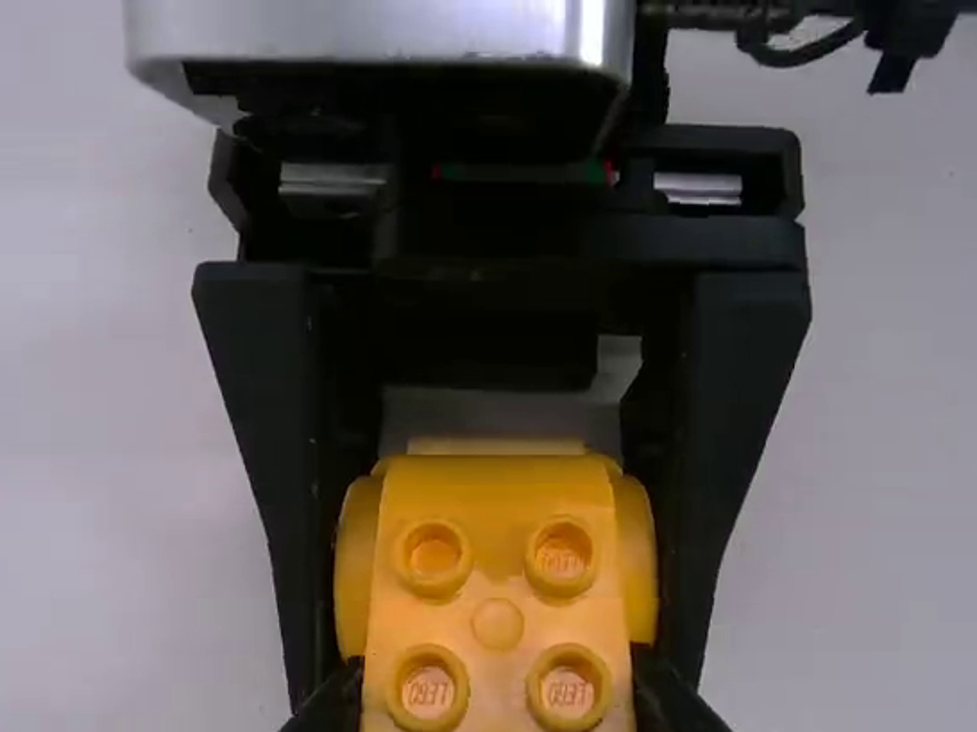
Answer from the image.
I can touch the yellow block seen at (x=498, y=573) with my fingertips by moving 0.0 inches left, 0.7 inches up and 0.1 inches forward.
